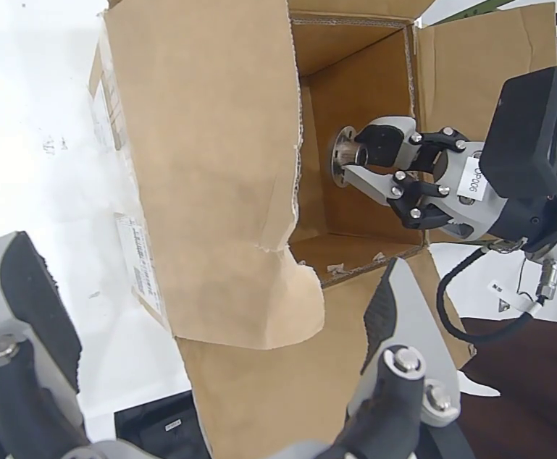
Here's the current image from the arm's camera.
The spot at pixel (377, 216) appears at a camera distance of 45.3 cm.
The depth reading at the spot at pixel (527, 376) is 78.5 cm.
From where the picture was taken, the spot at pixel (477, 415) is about 79.9 cm away.
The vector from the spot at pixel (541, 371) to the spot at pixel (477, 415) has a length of 15.8 cm.
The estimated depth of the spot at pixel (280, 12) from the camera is 17.2 cm.
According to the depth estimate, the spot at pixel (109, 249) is 36.6 cm from the camera.
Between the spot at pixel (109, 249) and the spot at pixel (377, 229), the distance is 32.4 cm.
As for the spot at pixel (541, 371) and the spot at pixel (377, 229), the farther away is the spot at pixel (541, 371).
